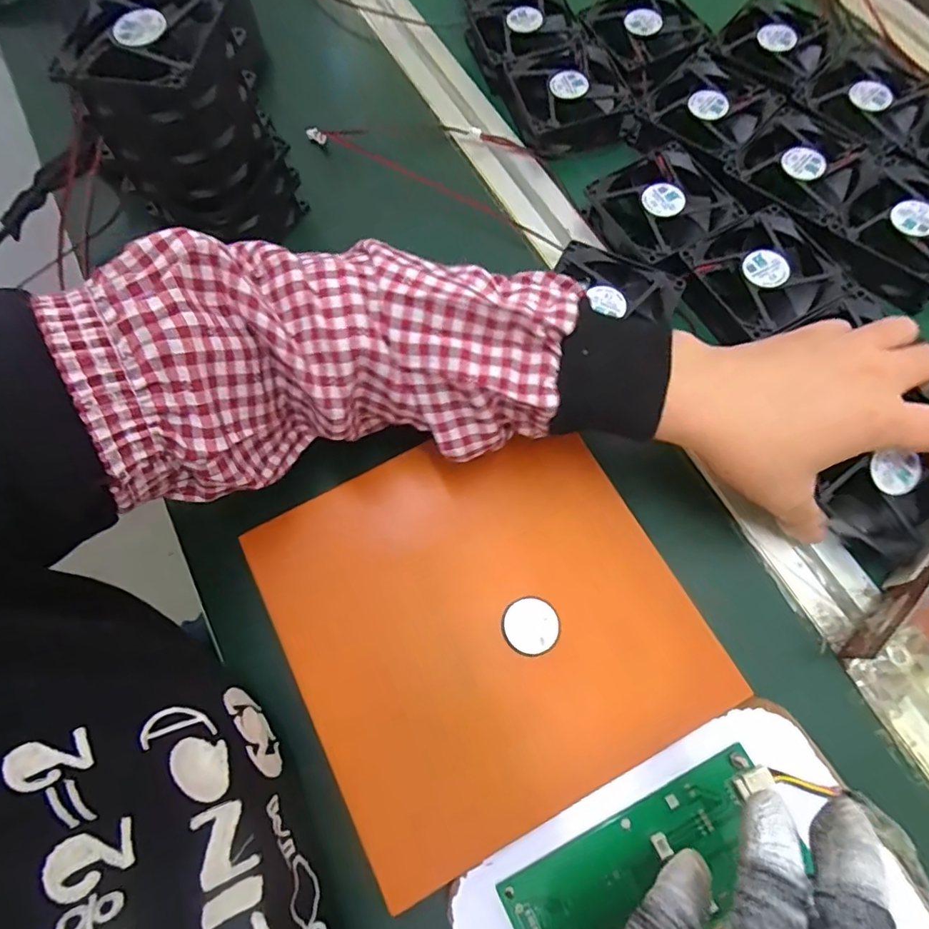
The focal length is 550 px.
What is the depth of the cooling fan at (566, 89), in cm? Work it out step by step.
Edges: (513, 121), (621, 81)
Actual size ≈ 8.9 cm
Size in the image = √((621 − 513)² + (121 − 81)²) = 115 px
Depth = focal length × actual size ÷ size in the image = 550 × 8.9 ÷ 115 = 42.6 cm
